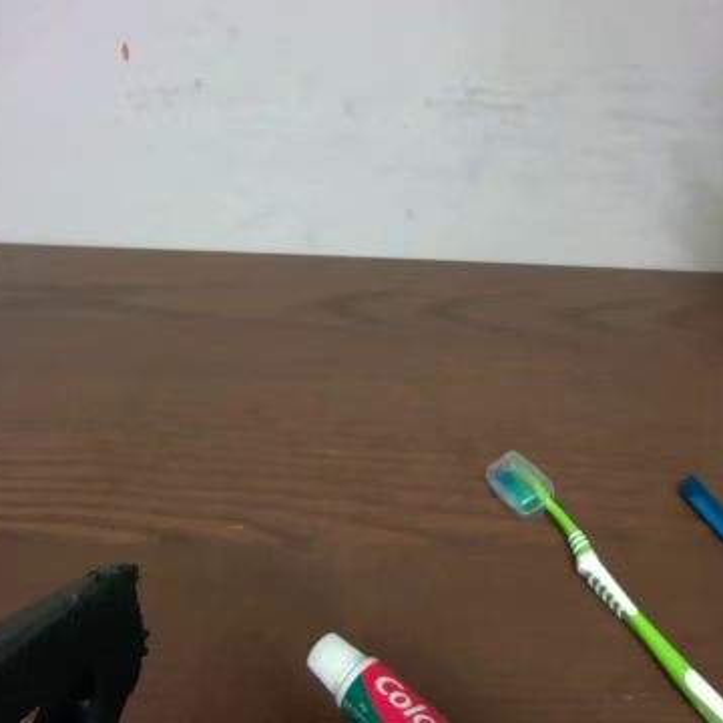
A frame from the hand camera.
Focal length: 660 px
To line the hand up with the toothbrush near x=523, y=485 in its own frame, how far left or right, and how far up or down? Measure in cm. Right: 4.4 cm, down: 13.9 cm
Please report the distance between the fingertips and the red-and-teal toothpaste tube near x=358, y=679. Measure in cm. About 16.5 cm
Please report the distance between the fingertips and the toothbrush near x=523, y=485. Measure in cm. About 25.8 cm
